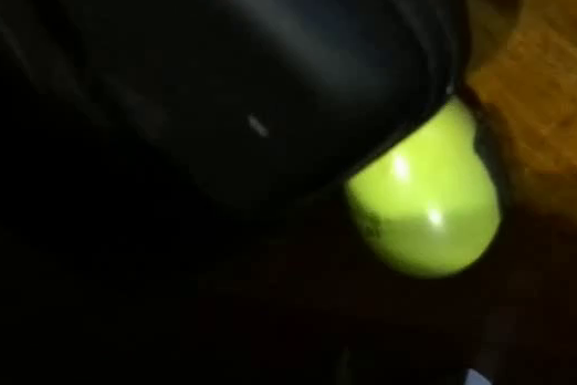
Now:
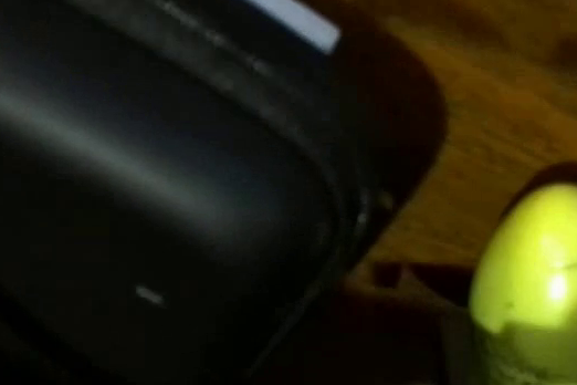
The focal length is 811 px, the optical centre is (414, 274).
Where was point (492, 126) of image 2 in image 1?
[552, 17]
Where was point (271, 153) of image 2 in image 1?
[378, 2]
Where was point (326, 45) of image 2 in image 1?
out of view
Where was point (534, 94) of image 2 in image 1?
out of view
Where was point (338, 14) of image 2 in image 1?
out of view
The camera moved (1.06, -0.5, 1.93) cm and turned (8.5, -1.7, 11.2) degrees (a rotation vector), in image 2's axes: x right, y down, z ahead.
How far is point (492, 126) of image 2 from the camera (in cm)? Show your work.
In image 1: (552, 17)
Lens distortion: small
With the camera's turn undone = (552, 17) rotated by (-8.5, 1.7, -11.2) degrees = (532, 120)
Parallax in x = 532 - 492 = 40 px
Pixels from centre = 532 - 414 = 118 px
Depth = (focal length * move right - pixels from centre * move ahead) / parallax = (811 * 1.06 - 118 * 1.93) / 40 = (859.66 - 227.74) / 40 = 631.92 / 40 = 15.8 cm
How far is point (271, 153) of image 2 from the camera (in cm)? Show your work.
In image 1: (378, 2)
Lens distortion: small
With the camera's turn undone = (378, 2) rotated by (-8.5, 1.7, -11.2) degrees = (364, 139)
Parallax in x = 364 - 271 = 93 px
Pixels from centre = 364 - 414 = -50 px
Depth = (focal length * move right - pixels from centre * move ahead) / parallax = (811 * 1.06 - (-50) * 1.93) / 93 = (859.66 - (-96.5)) / 93 = 956.16 / 93 = 10.3 cm
